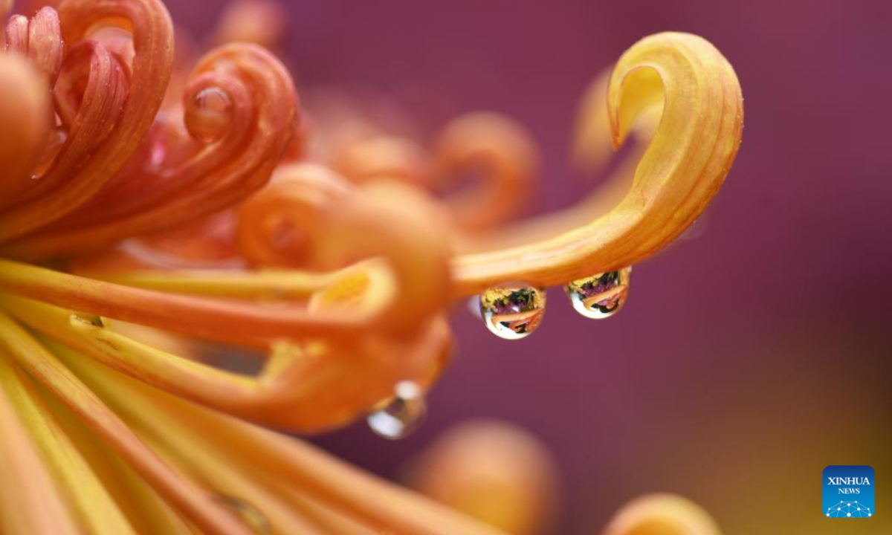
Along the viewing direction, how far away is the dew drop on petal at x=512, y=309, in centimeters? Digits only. 7.7
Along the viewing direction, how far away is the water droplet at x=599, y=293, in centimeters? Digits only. 7.8
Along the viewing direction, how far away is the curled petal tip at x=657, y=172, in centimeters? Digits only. 7.6
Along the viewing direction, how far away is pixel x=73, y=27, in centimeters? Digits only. 8.1
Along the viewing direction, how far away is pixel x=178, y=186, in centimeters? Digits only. 8.4
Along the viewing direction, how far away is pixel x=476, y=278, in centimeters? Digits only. 7.8
